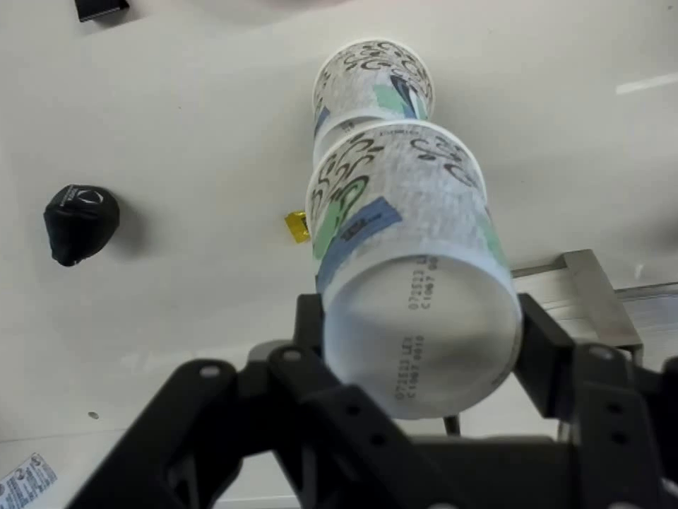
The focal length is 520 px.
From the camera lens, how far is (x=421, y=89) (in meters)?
0.339

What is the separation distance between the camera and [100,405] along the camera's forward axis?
62.4 centimetres

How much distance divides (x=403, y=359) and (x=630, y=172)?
33.2 centimetres

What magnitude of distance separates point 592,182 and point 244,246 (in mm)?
292

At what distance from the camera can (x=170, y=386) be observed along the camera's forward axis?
4.28 inches

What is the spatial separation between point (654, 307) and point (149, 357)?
49.6cm

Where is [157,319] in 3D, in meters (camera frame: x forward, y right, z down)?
(0.533, -0.190, 0.068)

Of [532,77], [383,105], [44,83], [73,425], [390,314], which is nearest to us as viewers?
[390,314]

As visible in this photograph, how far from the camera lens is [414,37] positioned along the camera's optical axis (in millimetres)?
355

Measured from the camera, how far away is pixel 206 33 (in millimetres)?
364

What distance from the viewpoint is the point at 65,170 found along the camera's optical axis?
437mm

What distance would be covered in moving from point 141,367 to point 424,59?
0.442 meters

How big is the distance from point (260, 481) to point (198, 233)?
1.202 ft

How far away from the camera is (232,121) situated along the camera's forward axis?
40.1cm

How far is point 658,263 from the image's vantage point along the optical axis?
1.457ft

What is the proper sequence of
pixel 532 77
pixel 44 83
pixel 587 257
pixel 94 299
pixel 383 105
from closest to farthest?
pixel 383 105 → pixel 532 77 → pixel 44 83 → pixel 587 257 → pixel 94 299

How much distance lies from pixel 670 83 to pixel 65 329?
23.27 inches

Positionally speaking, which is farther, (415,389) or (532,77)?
(532,77)

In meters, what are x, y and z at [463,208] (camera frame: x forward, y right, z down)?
(0.162, 0.038, -0.014)

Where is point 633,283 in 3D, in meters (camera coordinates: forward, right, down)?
(0.457, 0.254, 0.025)

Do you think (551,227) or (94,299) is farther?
(94,299)

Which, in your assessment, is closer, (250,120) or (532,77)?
(532,77)

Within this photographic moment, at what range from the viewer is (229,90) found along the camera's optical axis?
387mm
